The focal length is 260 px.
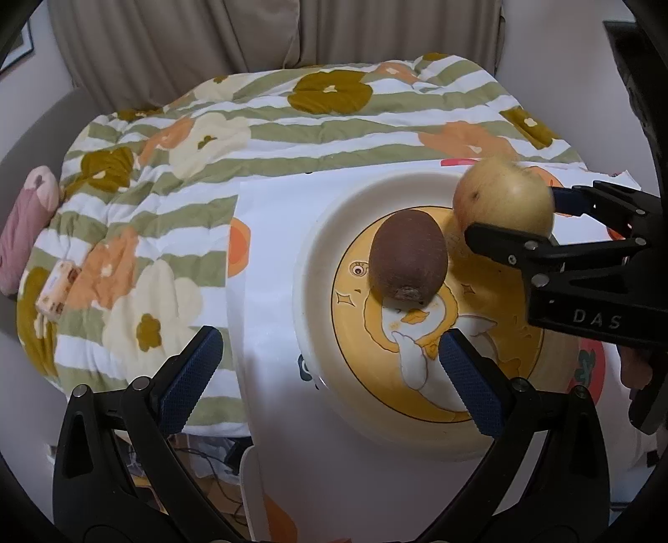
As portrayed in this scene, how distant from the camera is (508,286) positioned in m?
0.16

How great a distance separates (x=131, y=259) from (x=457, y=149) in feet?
2.58

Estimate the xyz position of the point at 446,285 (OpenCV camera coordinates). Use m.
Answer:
(0.078, 0.020, 0.162)

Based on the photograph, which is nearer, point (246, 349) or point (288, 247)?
point (246, 349)

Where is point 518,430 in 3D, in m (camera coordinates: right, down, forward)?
(0.051, 0.047, 0.043)

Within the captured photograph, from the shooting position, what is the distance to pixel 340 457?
0.369ft

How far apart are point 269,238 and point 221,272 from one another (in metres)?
0.26

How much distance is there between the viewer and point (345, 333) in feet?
0.49

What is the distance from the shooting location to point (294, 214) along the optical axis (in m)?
0.21

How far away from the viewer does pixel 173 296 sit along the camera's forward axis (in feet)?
1.29

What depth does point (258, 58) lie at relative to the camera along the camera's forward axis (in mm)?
783

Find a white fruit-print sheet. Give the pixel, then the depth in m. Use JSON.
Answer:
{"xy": [276, 234], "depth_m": 0.202}

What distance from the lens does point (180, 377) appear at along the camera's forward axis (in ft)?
0.23

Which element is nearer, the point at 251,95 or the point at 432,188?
the point at 432,188

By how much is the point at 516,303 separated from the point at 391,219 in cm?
11.3

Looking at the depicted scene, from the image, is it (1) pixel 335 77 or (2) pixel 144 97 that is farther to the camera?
(2) pixel 144 97

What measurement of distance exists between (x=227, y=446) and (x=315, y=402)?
1.946 feet

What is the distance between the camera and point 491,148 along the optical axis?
52.2cm
